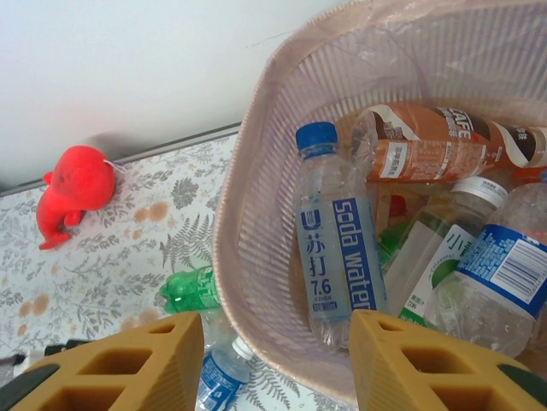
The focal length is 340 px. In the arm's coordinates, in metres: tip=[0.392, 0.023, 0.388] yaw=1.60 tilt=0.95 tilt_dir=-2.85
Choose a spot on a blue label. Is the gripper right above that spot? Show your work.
Blue label: pixel (506, 260)
Spot straight below the gripper: (381, 356)
Gap right in the image ≈ 0.102 m
Gap up in the image ≈ 0.051 m
Image right, in the arm's axes = (cos(yaw), sin(yaw)) = (cos(1.60), sin(1.60)) = (-0.029, 1.000)
Image up, in the arm's axes = (-sin(yaw), cos(yaw)) = (-1.000, -0.029)
Move = gap right * image right + gap up * image up = 0.102 * (-0.029, 1.000) + 0.051 * (-1.000, -0.029) = (-0.054, 0.101) m
Goal = tip + move = (0.392, 0.023) + (-0.054, 0.101) = (0.338, 0.124) m
Length of the move = sqrt((-0.054)^2 + 0.101^2) = 0.115 m
Lined up (within 0.02 m)? 0.115 >= 0.02, so no
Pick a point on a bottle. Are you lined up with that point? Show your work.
Bottle: pixel (333, 217)
Spot straight below the gripper: (381, 356)
Gap right in the image ≈ -0.001 m
Gap up in the image ≈ 0.081 m
Image right, in the arm's axes = (cos(yaw), sin(yaw)) = (cos(1.60), sin(1.60)) = (-0.029, 1.000)
Image up, in the arm's axes = (-sin(yaw), cos(yaw)) = (-1.000, -0.029)
Move = gap right * image right + gap up * image up = -0.001 * (-0.029, 1.000) + 0.081 * (-1.000, -0.029) = (-0.081, -0.003) m
Goal = tip + move = (0.392, 0.023) + (-0.081, -0.003) = (0.311, 0.020) m
Length of the move = sqrt((-0.081)^2 + (-0.003)^2) = 0.081 m
Lined up (within 0.02 m)? 0.081 >= 0.02, so no
